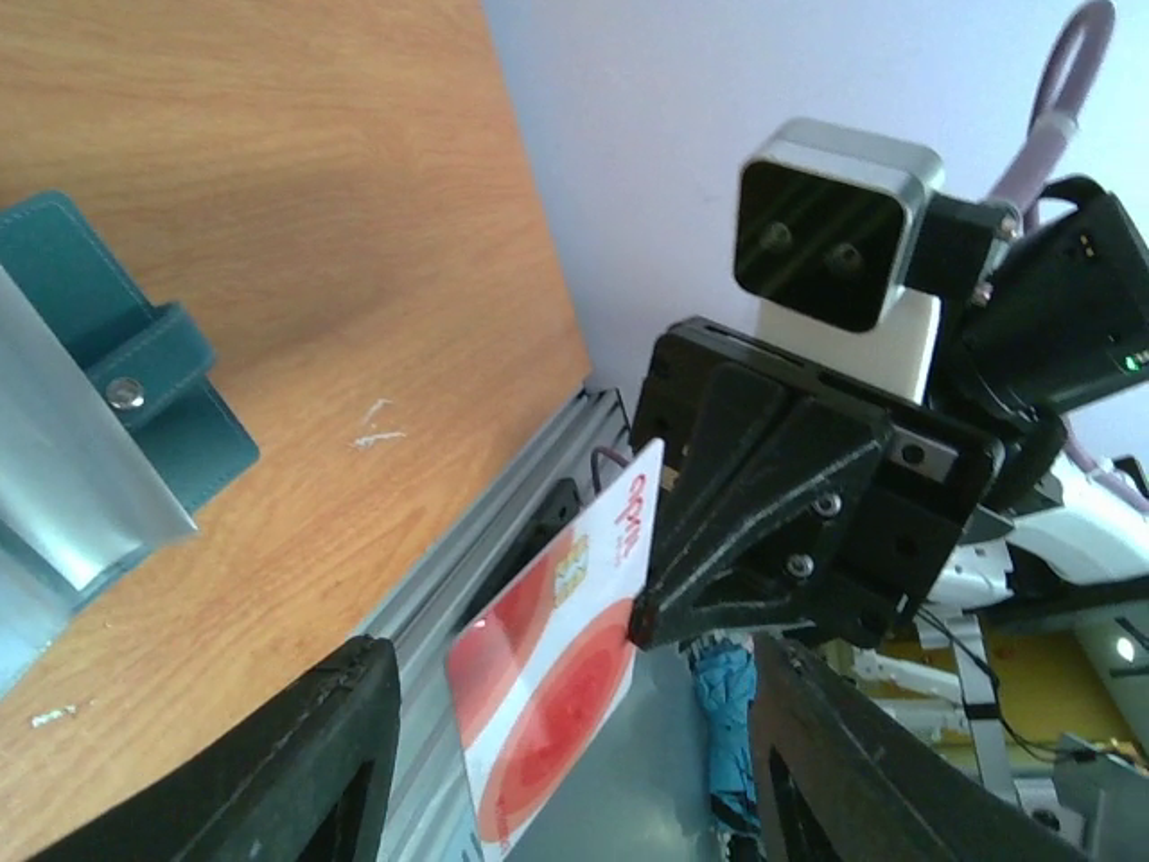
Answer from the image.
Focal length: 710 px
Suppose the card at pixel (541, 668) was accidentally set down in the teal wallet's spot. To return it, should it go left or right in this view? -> right
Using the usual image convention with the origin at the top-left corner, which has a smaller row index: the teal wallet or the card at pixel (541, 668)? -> the teal wallet
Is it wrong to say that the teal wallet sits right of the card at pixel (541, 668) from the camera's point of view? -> yes
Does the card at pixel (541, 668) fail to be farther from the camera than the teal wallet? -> yes
